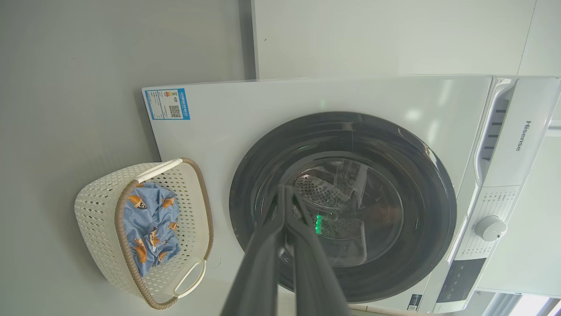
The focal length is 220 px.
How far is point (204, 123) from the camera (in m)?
0.473
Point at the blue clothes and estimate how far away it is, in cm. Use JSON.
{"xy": [150, 220], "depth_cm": 45.3}
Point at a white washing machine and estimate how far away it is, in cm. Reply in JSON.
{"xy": [350, 94], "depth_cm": 38.5}
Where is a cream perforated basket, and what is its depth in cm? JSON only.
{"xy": [94, 220], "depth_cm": 35.0}
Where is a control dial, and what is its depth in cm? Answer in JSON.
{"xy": [490, 228], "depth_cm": 42.7}
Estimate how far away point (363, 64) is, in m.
0.870
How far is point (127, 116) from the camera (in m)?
0.479
